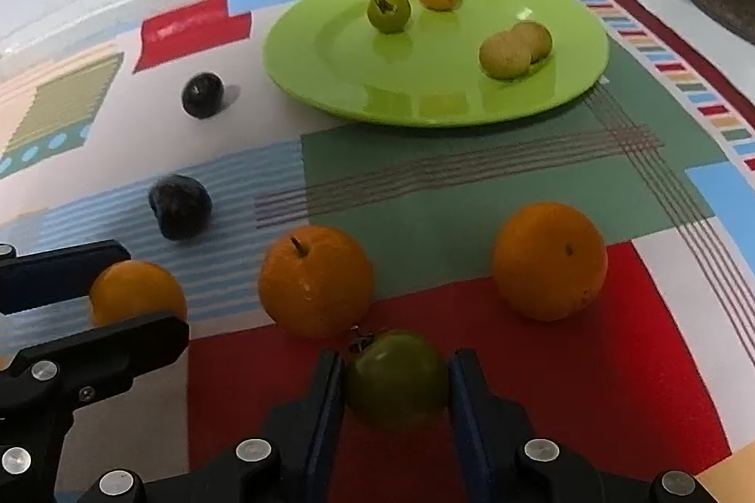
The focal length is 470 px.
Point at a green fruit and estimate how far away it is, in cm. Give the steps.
Position in the image: (398, 373)
Opposite edges: (397, 330), (397, 429)
Span in the image = 429 - 330 = 99 px
Real span: about 2.5 cm
Depth = focal length * real span / span in the image = 470 * 2.5 / 99 = 11.9 cm
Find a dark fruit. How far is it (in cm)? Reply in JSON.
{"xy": [181, 204], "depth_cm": 18.7}
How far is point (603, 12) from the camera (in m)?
0.317
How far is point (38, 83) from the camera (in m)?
0.338
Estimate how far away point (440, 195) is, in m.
0.205
